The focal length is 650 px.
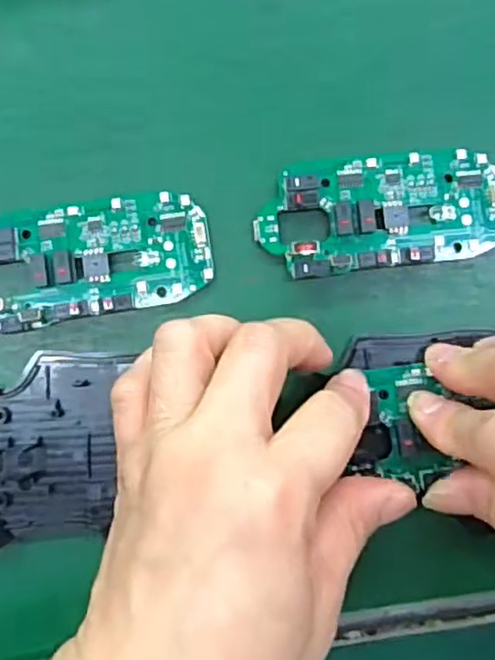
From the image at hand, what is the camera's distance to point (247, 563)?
17.8 centimetres

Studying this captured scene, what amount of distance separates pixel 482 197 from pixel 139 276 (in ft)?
0.460

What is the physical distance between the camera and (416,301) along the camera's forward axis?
0.854 feet

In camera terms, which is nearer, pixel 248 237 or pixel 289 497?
pixel 289 497

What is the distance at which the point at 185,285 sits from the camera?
25.7 cm

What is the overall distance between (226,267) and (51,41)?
12.1cm

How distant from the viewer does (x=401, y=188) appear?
0.840 ft

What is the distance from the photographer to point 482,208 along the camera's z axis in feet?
0.842

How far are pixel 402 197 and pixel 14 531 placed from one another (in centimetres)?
19.6

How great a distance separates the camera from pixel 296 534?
0.181 m

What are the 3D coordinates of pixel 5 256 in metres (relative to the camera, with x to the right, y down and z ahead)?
(-0.094, -0.029, 0.252)

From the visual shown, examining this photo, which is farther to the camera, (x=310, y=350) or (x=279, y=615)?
(x=310, y=350)

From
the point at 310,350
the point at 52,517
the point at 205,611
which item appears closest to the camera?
the point at 205,611

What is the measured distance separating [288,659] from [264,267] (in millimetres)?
136

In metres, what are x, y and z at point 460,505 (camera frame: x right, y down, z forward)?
(0.074, 0.059, 0.236)

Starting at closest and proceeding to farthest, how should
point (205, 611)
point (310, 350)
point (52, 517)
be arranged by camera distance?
point (205, 611) < point (310, 350) < point (52, 517)

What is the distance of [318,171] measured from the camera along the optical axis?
0.256 m

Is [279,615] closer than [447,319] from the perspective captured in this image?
Yes

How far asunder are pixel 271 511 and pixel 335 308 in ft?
0.347

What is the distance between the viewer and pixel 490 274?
25.9 centimetres

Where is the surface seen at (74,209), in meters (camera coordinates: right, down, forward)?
(-0.069, -0.049, 0.255)

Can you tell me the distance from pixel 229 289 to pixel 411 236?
75mm

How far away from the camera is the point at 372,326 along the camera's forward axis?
0.262 meters
